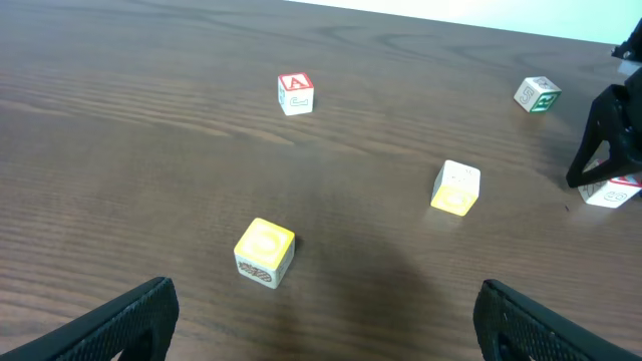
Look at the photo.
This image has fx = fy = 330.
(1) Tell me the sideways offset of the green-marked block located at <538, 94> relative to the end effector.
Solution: right by 245 mm
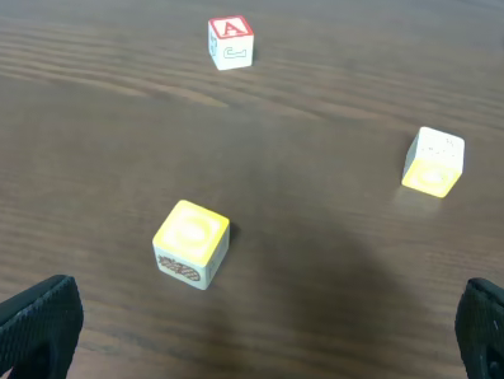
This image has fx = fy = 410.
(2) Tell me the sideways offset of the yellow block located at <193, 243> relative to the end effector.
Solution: left by 35 mm
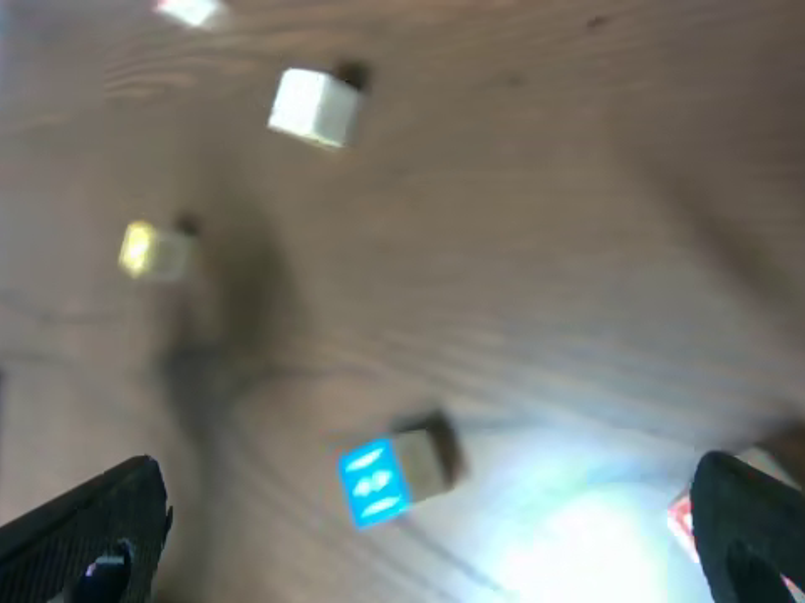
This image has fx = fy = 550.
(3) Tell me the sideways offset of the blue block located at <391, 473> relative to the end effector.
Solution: left by 13 mm
